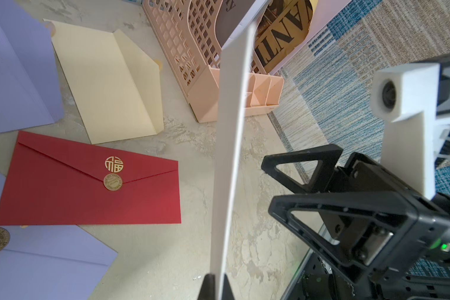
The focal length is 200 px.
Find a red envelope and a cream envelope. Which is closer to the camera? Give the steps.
Red envelope: pixel (55, 190), depth ≈ 24.6 cm
Cream envelope: pixel (112, 75), depth ≈ 35.7 cm
Depths: 24.6 < 35.7
Closer to the camera: red envelope
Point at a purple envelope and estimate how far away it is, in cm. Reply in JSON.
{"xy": [2, 90], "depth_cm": 25.1}
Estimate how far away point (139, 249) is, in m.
0.28
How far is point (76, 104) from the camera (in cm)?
30.1
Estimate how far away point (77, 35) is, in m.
0.34
